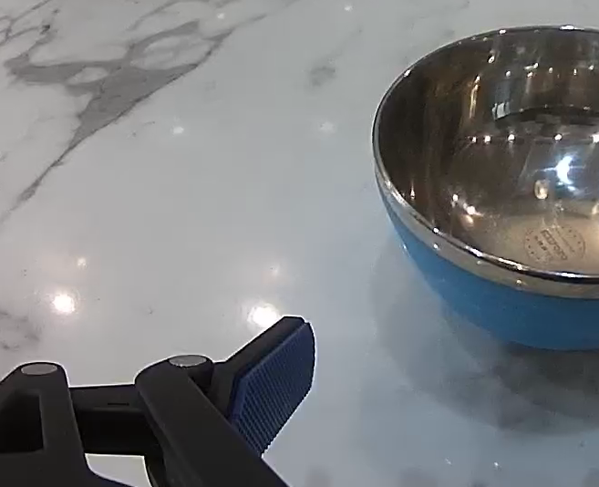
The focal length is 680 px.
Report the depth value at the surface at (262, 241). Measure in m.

The camera is 0.292 m from the surface at (262, 241).

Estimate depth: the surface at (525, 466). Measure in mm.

About 202 mm.

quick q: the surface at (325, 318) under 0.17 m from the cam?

No

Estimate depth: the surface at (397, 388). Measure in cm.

Looks like 23.2 cm.

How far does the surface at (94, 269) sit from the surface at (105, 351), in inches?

It's about 1.8 in.

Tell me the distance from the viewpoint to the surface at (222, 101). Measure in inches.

About 14.5 in from the camera.

